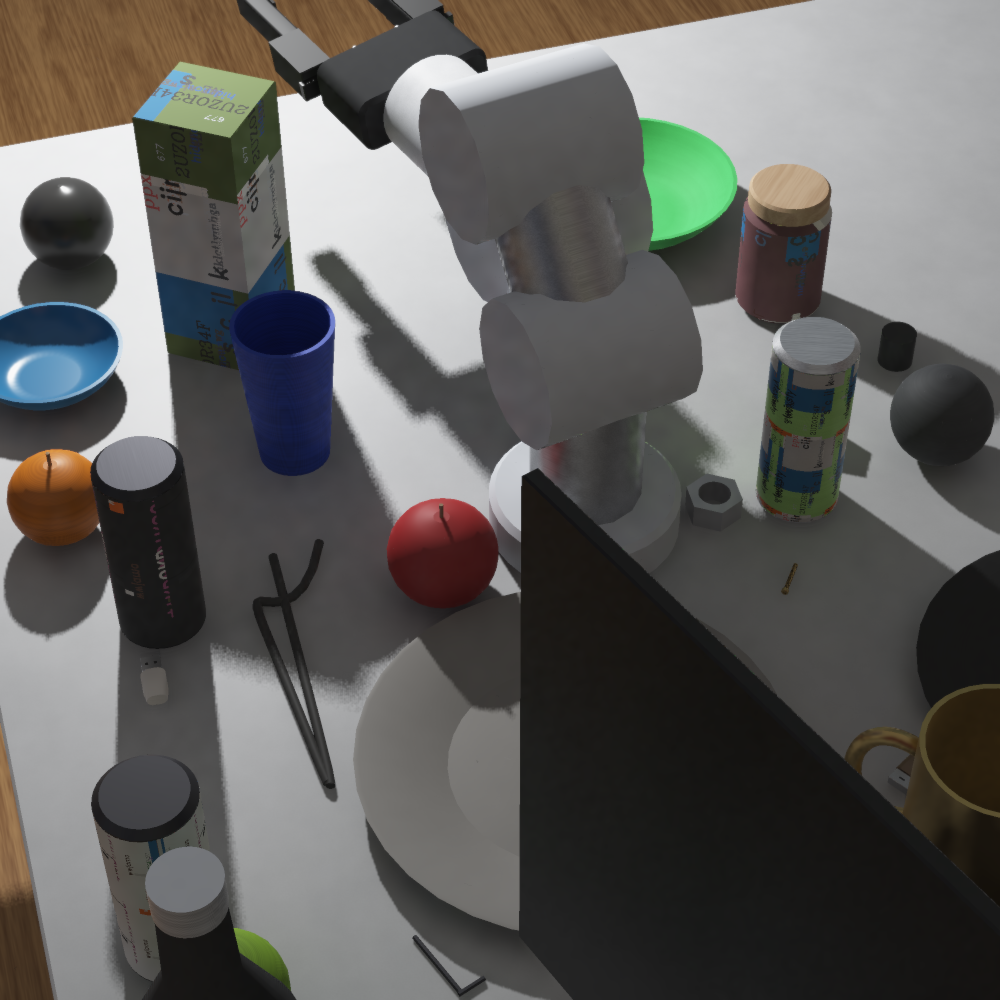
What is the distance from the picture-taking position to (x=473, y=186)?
1.192m

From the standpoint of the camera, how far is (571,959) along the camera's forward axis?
995 millimetres

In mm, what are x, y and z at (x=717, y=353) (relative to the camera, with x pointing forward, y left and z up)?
(1470, -152, 102)

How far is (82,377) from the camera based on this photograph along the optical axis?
144.9 centimetres

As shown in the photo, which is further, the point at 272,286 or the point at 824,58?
the point at 824,58

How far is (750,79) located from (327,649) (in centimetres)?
68.4

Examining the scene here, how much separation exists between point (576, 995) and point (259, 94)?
2.074 feet

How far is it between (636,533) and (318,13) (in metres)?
1.895

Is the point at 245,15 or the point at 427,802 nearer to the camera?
the point at 427,802

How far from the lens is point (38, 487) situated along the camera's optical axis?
4.271 ft

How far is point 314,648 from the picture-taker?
50.32 inches

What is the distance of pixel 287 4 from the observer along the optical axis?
3.035m

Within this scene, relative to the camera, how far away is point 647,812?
0.853 m

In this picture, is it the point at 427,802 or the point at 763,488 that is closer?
the point at 427,802

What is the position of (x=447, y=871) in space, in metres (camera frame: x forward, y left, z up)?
(1.146, 0.029, -0.202)

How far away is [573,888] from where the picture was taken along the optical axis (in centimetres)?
95.4

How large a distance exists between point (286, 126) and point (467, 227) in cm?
48.9

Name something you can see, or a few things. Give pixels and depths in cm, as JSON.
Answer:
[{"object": "mug", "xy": [964, 768], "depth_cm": 116.2}, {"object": "bowl", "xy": [55, 354], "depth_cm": 146.6}]
